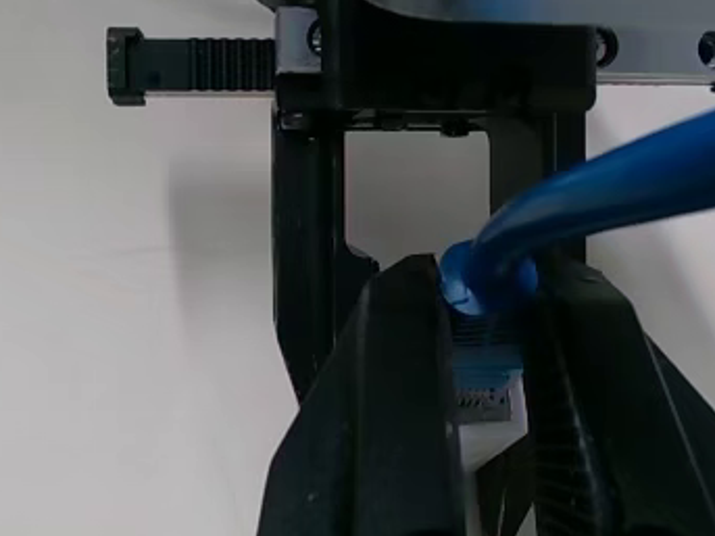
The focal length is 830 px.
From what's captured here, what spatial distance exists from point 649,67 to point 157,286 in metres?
0.105

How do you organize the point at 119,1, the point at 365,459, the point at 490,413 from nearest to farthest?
the point at 365,459 < the point at 490,413 < the point at 119,1

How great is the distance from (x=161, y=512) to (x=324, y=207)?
0.216 ft

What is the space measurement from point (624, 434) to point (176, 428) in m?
0.108

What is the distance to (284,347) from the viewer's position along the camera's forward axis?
0.403 ft

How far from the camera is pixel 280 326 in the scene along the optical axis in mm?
123

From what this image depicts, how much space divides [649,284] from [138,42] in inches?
4.92

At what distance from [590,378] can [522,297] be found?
0.015 m

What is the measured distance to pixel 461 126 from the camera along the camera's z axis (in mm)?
124

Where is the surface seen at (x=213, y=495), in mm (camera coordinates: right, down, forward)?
(-25, 40, 151)

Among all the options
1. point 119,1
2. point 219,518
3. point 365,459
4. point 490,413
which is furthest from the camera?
point 119,1

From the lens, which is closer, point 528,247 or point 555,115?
point 528,247

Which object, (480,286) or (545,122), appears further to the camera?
(545,122)

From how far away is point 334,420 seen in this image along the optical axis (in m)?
0.070

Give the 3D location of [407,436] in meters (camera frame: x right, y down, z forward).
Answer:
(0.004, 0.013, 0.066)

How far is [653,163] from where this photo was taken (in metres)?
0.055

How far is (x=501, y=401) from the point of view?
0.105 metres

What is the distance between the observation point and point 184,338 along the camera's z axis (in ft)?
0.547

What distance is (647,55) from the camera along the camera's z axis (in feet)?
0.386

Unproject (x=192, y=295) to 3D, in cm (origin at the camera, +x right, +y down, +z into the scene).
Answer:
(-3.4, 0.5, 17.2)

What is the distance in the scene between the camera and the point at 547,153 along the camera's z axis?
12.0 cm

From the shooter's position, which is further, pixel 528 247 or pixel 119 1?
pixel 119 1

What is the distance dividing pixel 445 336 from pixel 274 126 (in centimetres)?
5.5
